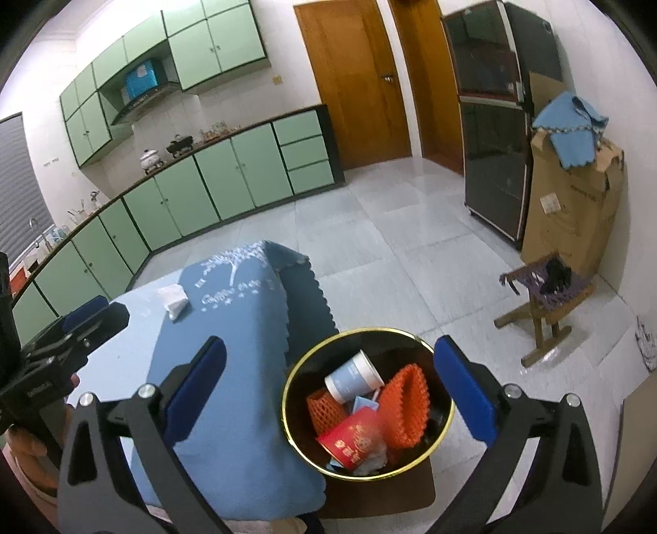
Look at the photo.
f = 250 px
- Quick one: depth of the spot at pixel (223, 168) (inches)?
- 74.4 inches
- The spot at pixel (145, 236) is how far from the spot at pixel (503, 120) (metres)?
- 2.999 metres
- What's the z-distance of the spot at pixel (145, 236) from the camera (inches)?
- 82.0 inches
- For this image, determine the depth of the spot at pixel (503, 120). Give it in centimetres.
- 75.7 centimetres
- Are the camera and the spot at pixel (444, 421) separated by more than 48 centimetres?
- nope
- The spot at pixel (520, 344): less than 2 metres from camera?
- yep
